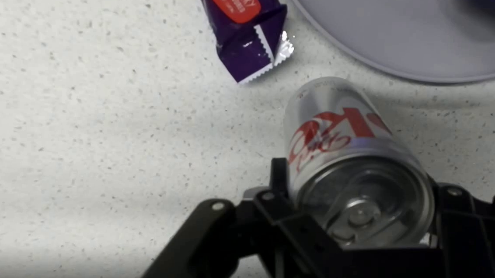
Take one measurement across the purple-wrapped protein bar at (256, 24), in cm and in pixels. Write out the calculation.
True size ≈ 4.1 cm
Endpoints: (215, 37), (286, 15)
Apparent size = √((286 − 215)² + (37 − 15)²) = 74 px
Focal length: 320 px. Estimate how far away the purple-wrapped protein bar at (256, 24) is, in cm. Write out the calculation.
Distance = focal length × true size ÷ apparent size = 320 × 4.1 ÷ 74 = 17.7 cm
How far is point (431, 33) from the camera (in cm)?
19.9
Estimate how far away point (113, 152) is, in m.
0.23
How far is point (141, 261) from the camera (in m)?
0.28
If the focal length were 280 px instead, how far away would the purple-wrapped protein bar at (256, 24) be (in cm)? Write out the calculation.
Distance = focal length × true size ÷ apparent size = 280 × 4.1 ÷ 74 = 15.5 cm
